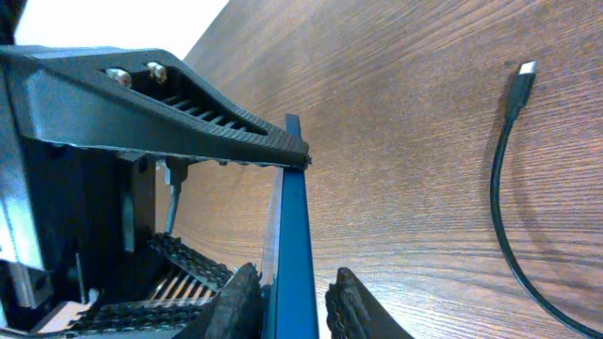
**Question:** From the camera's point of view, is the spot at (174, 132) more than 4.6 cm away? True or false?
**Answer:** True

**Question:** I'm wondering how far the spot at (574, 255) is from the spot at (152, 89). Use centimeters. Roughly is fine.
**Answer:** 21 cm

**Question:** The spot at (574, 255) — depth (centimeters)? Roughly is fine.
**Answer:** 15 cm

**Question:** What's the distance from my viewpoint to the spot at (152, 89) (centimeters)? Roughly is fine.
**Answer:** 11 cm

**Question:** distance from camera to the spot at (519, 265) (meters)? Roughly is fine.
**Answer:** 0.17 m

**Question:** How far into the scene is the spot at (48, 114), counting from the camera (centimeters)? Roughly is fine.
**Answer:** 8 cm

